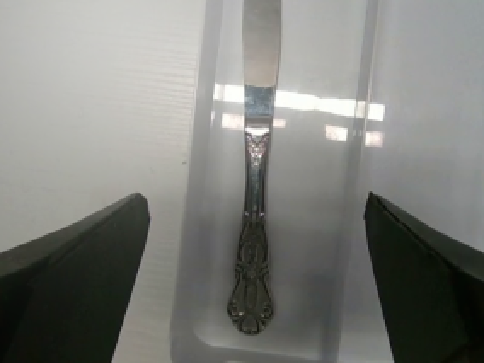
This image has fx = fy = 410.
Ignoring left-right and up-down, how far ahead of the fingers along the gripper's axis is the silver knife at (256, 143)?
0.063 m

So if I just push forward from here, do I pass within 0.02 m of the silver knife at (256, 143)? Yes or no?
no

